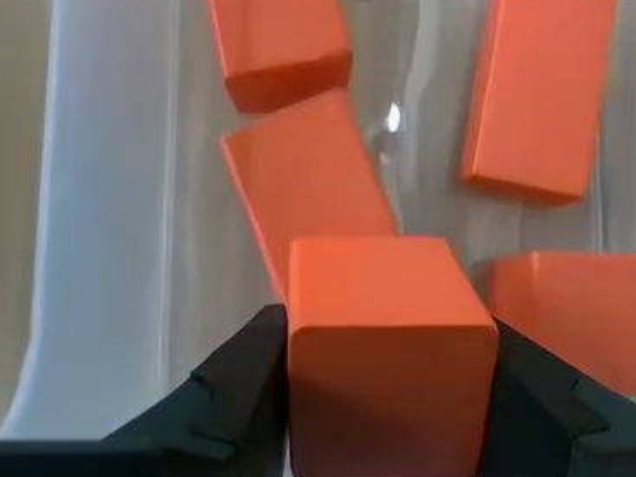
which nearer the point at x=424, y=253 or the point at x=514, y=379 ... The point at x=514, y=379
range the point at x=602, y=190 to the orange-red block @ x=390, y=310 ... 10.2 cm
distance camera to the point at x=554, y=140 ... 13.4 cm
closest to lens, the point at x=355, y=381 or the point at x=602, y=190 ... The point at x=355, y=381
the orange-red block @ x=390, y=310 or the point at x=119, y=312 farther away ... The point at x=119, y=312
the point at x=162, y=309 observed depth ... 14.9 cm
